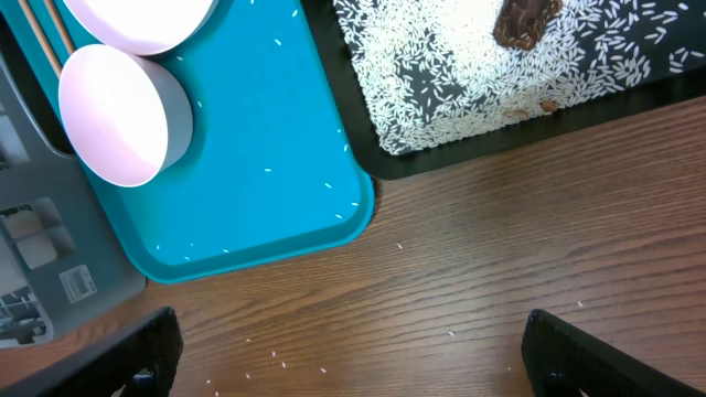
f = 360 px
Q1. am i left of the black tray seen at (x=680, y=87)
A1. Yep.

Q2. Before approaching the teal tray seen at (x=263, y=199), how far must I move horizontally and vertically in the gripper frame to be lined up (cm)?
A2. 8.3 centimetres to the left and 7.0 centimetres down.

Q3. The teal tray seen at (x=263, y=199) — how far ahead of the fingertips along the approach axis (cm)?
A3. Roughly 23.2 centimetres.

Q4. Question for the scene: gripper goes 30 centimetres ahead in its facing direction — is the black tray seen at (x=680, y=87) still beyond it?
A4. Nope.

